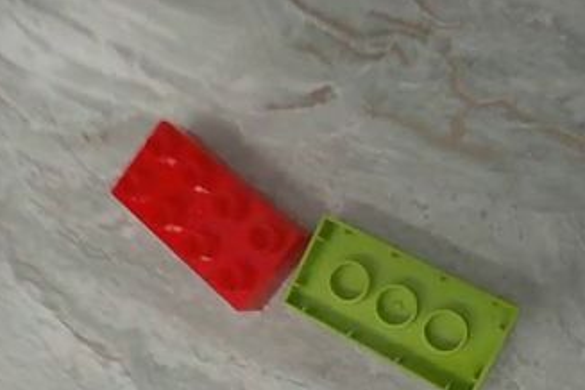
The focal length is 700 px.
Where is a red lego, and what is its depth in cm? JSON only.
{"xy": [211, 219], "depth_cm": 22.5}
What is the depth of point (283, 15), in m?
0.24
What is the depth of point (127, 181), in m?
0.23
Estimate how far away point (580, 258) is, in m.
0.20
